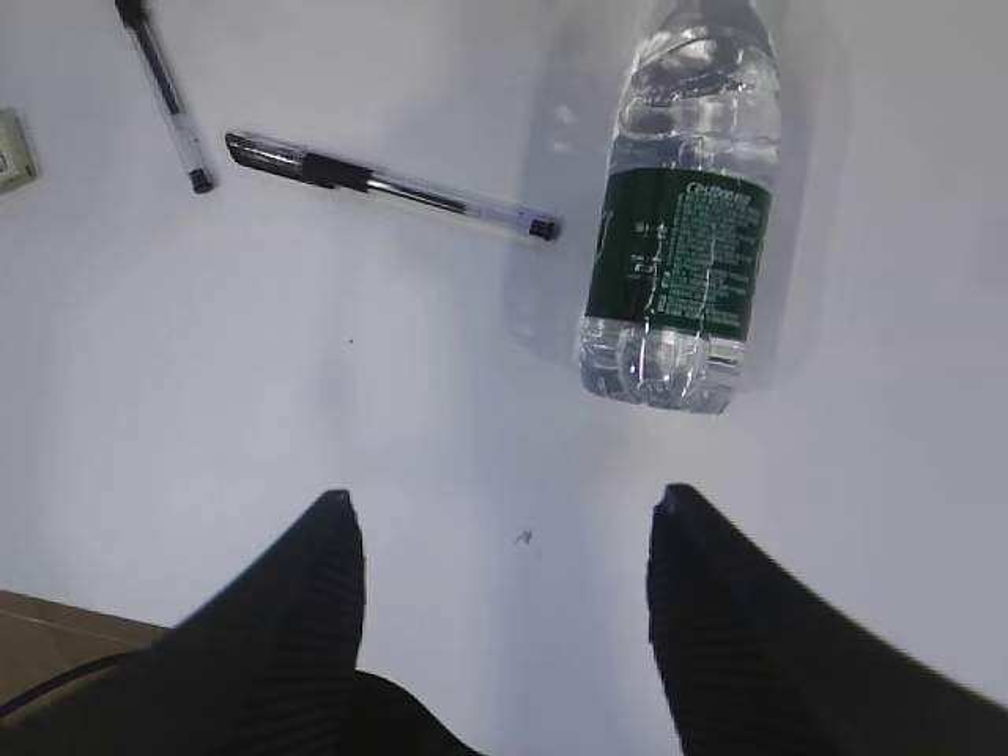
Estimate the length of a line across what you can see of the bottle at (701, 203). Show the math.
Real size ≈ 5.8 cm
Endpoints: (608, 187), (770, 215)
Size in the image = √((770 - 608)² + (215 - 187)²) = 164 px
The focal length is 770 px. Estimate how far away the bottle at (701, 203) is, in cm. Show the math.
Depth = focal length · real size / size in the image = 770 · 5.8 / 164 = 27.2 cm
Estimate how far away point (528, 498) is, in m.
0.333
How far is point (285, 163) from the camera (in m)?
0.342
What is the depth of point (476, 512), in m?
0.337
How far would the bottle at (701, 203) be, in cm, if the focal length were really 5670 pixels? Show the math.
Depth = focal length · real size / size in the image = 5670 · 5.8 / 164 = 200.5 cm
